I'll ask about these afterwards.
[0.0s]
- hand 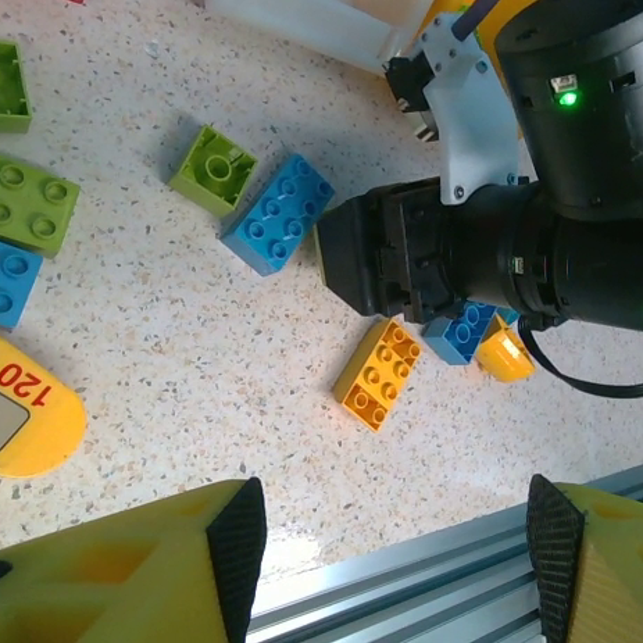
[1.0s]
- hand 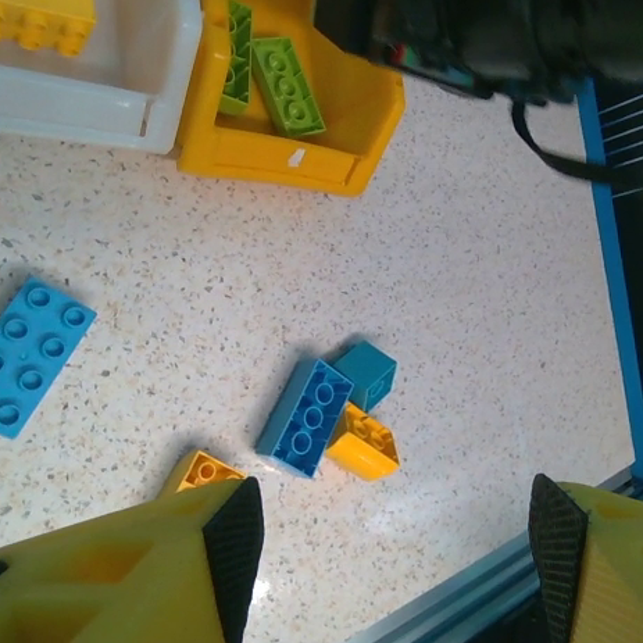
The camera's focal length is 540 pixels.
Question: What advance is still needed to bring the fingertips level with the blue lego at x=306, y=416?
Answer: approximately 186 millimetres

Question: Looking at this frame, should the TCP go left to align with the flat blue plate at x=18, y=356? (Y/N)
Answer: Y

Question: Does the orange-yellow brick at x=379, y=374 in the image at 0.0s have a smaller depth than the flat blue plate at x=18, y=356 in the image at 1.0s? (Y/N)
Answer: N

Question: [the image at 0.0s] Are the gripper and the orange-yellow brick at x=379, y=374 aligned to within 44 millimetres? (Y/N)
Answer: N

